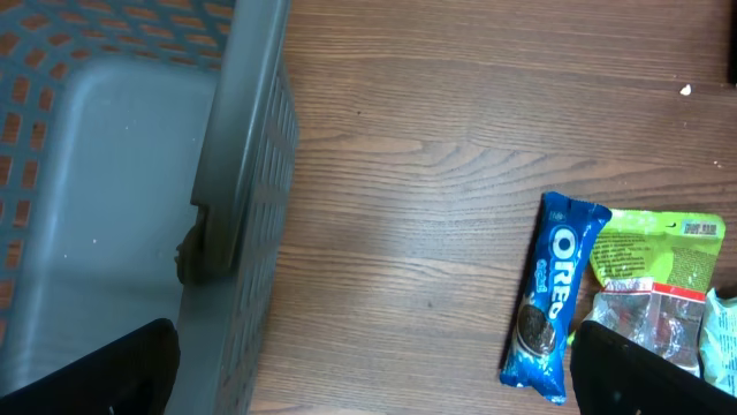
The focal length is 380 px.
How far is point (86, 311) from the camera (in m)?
0.375
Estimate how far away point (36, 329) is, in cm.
36.8
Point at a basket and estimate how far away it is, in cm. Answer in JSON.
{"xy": [150, 127], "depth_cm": 38.2}
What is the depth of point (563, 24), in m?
0.402
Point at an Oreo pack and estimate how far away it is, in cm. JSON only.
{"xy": [574, 219], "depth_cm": 36.4}
